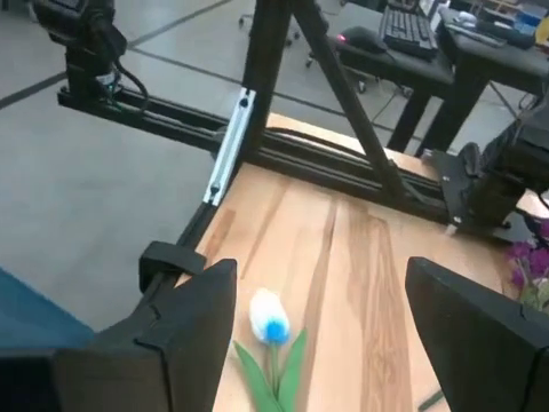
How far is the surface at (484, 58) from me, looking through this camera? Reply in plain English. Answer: From where the picture was taken, the surface at (484, 58) is about 33.4 in away.
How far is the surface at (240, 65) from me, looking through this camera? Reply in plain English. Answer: From where the picture was taken, the surface at (240, 65) is about 120.0 in away.
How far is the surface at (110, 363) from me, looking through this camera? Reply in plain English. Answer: From where the picture was taken, the surface at (110, 363) is about 1.8 in away.
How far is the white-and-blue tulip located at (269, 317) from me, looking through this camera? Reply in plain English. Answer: From where the picture was taken, the white-and-blue tulip located at (269, 317) is about 12.9 in away.
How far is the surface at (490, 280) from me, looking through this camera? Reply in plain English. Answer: From where the picture was taken, the surface at (490, 280) is about 17.8 in away.
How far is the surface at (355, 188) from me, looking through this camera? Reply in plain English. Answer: From where the picture was taken, the surface at (355, 188) is about 20.6 in away.
